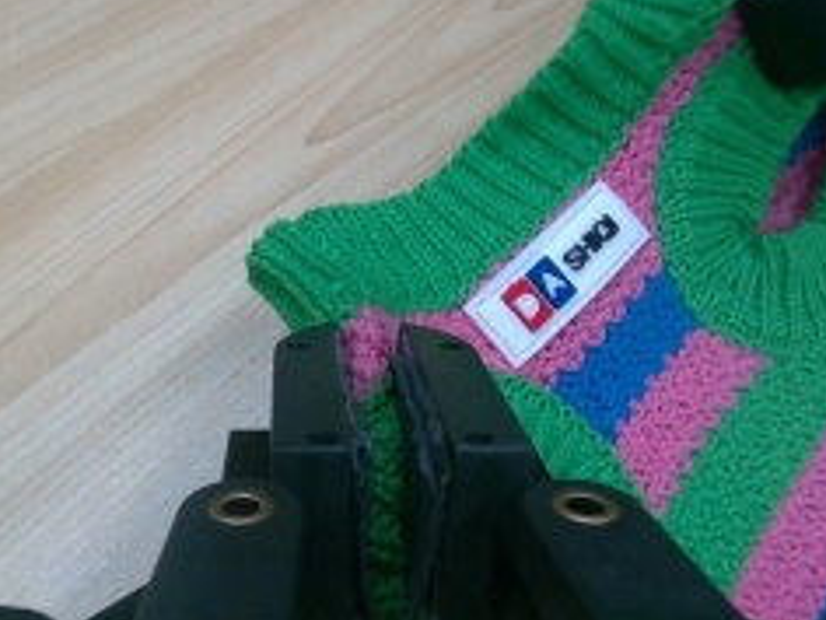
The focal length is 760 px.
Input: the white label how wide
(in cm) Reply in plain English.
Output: Maybe 1.4 cm.
